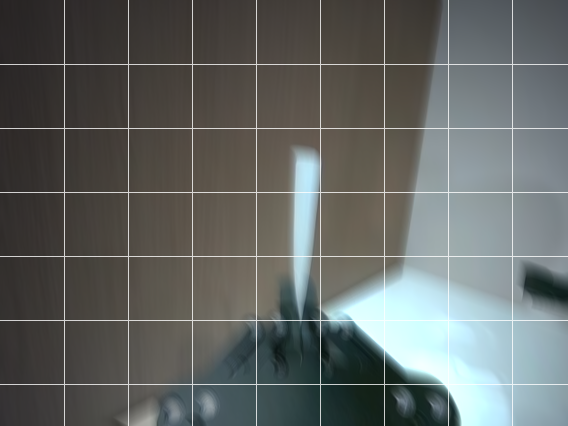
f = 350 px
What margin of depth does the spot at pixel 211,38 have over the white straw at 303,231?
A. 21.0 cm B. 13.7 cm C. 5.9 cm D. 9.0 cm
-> A.
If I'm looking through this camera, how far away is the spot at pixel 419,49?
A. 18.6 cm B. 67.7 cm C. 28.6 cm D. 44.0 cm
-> B.
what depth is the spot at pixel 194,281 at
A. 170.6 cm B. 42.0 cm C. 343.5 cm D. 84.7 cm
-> B.
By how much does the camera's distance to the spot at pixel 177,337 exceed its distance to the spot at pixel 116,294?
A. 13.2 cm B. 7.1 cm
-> B.
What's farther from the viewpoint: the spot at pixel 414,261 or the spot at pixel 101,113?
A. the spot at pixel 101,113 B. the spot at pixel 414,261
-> B.
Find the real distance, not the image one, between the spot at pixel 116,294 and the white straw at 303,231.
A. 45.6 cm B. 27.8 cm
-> B.
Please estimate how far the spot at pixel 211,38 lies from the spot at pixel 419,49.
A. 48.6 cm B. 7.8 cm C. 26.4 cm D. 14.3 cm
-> A.
